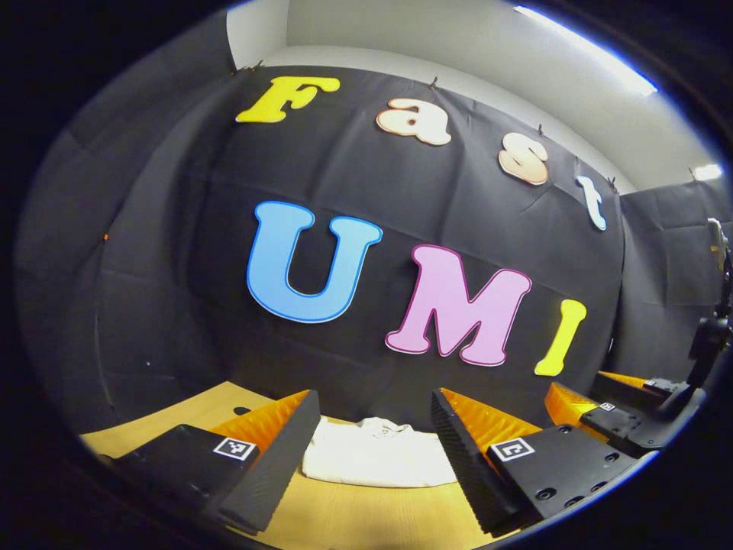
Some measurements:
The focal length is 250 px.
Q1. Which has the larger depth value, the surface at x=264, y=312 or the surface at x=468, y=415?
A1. The surface at x=264, y=312.

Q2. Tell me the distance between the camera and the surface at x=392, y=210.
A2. I'd estimate 24.2 in.

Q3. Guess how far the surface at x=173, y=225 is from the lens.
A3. It's roughly 23.0 in from the lens.

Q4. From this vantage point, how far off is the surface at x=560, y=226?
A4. 23.0 in or so.

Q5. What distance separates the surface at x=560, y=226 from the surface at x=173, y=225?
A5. Just about 48.5 in.

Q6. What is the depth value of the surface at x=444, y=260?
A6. 23.4 in, roughly.

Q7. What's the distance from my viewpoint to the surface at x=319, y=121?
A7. Maybe 24.5 in.

